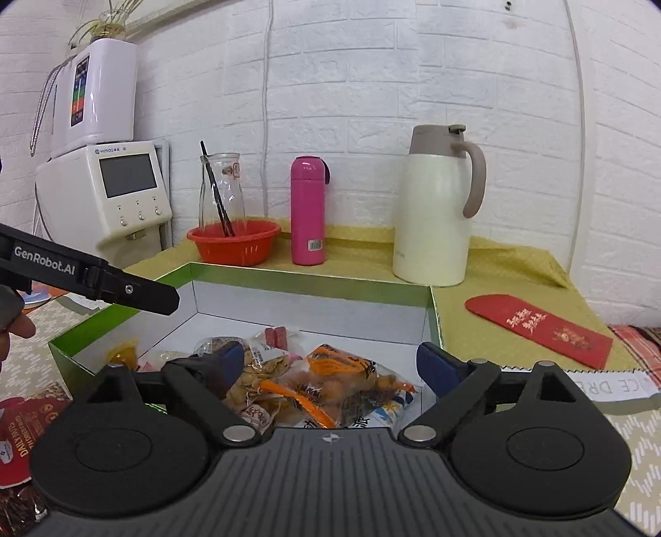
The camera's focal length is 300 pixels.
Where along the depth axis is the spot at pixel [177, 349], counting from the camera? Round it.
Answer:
29 centimeters
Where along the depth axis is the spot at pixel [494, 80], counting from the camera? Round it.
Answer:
45 centimeters
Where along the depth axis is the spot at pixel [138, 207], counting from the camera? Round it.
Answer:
62 centimeters
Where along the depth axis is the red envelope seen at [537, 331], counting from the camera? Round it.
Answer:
33 centimeters
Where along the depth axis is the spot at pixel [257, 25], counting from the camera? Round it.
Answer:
54 centimeters
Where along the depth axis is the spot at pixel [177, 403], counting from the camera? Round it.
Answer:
7 centimeters
